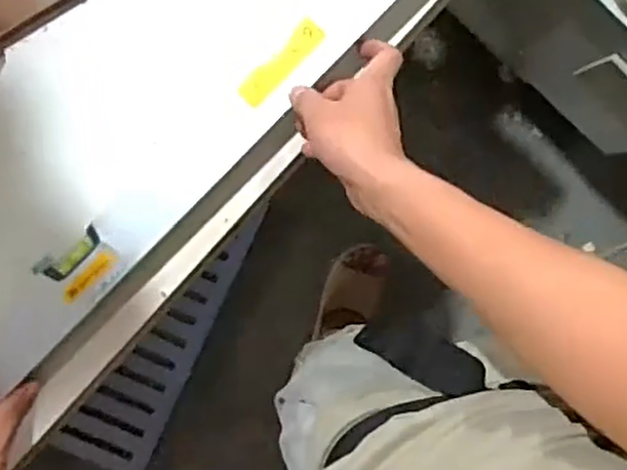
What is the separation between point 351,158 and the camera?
1.555 ft

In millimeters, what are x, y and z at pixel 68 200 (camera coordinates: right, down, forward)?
(-201, -30, 600)

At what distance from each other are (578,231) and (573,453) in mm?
1119

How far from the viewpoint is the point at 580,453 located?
38.2cm

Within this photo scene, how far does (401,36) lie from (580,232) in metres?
0.972

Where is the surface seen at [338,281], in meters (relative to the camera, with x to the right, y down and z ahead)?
(0.050, 0.088, 1.399)

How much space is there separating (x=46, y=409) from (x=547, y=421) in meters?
0.412

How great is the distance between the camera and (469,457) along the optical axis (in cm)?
39.0

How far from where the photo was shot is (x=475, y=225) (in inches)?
16.17

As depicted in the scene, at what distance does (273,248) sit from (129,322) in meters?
0.828

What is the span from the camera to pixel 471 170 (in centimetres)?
141.8

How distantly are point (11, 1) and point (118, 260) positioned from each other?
232 mm

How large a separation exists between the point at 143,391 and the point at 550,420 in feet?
3.639

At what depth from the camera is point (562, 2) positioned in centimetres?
108.4

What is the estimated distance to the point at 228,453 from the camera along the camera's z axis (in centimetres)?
157.1

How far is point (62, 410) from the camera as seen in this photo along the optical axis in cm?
62.2

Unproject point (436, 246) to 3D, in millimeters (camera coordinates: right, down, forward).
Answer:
(76, 7, 433)

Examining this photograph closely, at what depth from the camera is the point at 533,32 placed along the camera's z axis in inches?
46.55
